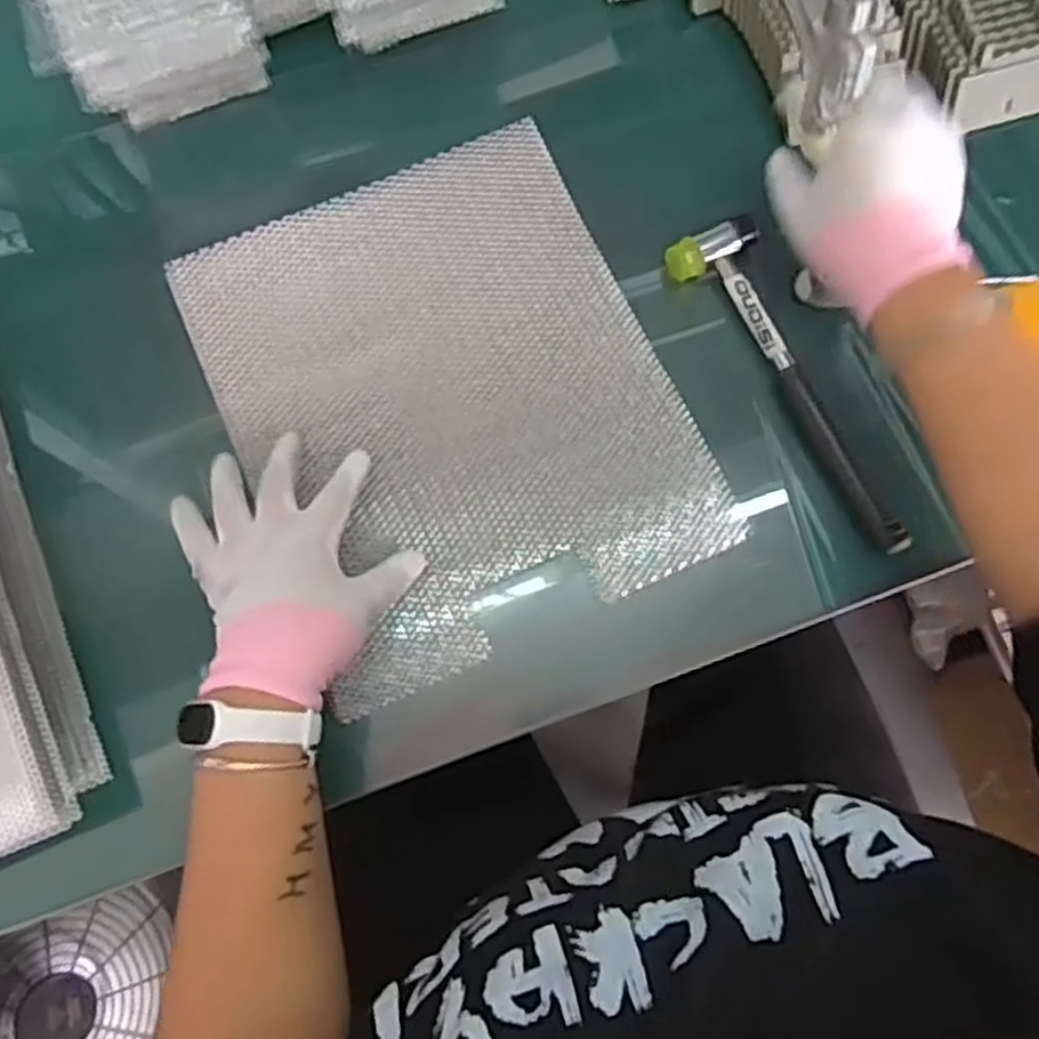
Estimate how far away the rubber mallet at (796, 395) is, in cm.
55.6
